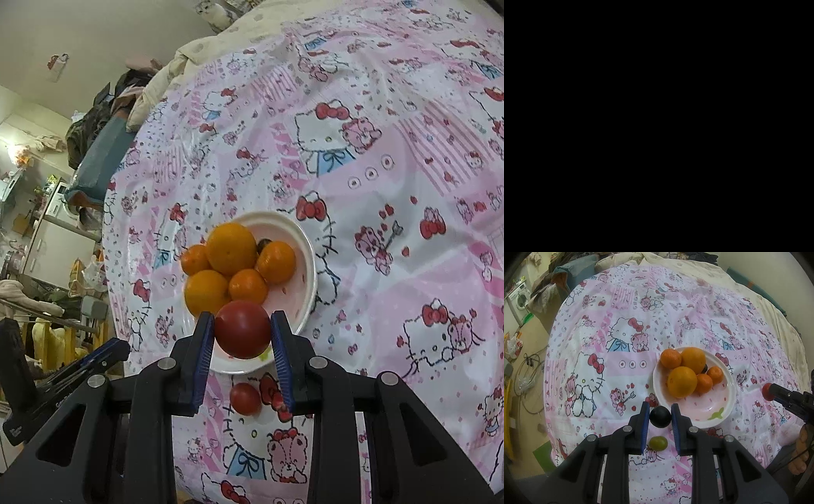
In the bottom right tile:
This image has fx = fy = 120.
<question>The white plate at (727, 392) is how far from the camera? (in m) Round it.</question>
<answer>0.26 m or so.</answer>
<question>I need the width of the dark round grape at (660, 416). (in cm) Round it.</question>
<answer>Close to 2 cm.</answer>
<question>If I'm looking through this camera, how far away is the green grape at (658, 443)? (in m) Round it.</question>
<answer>Estimated at 0.18 m.</answer>
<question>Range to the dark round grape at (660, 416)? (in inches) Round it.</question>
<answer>The dark round grape at (660, 416) sits about 4 in away.</answer>
